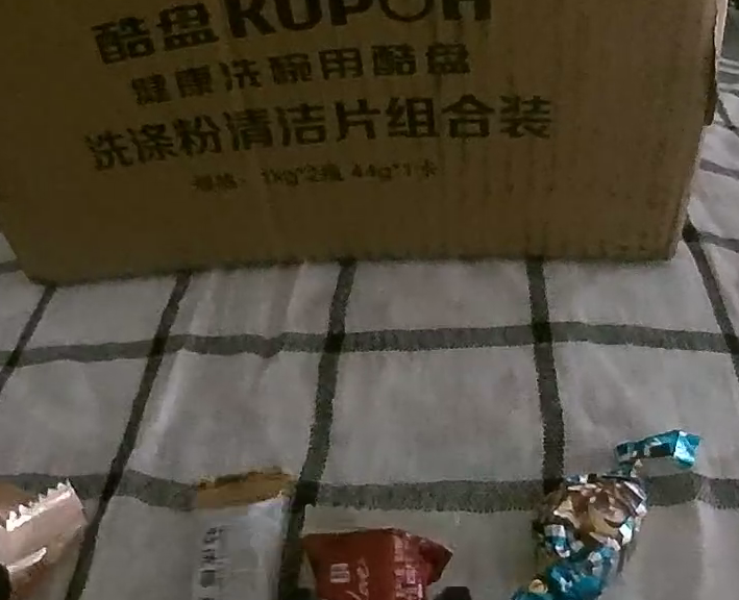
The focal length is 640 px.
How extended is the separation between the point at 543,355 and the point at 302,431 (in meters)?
0.068

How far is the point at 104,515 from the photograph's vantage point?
0.149m

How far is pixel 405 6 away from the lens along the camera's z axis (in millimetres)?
146

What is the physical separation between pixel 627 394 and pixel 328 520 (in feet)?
0.276

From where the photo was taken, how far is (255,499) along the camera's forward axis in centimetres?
13.9

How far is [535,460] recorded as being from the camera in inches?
5.79

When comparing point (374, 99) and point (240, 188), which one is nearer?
point (374, 99)

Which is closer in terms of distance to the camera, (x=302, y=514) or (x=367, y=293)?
(x=302, y=514)

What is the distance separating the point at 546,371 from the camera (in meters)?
0.168

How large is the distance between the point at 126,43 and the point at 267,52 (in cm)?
3.8

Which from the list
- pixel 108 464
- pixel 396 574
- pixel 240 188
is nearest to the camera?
pixel 396 574

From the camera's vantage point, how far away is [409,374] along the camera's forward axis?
6.77 inches

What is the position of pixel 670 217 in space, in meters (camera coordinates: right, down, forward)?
(0.090, -0.028, 0.179)

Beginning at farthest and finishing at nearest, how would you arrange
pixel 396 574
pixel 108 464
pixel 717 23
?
pixel 108 464 > pixel 717 23 > pixel 396 574

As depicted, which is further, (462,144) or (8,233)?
(8,233)

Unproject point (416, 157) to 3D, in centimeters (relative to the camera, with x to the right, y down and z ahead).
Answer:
(1.3, -4.0, 17.7)

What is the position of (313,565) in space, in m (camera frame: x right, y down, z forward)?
(-0.011, 0.051, 0.117)

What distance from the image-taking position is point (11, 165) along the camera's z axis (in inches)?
7.20

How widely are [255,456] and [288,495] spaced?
0.018 meters

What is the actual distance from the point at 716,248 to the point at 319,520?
6.33 inches

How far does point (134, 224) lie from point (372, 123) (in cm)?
8.5

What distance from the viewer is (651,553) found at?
0.408 ft

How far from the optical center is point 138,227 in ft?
0.659
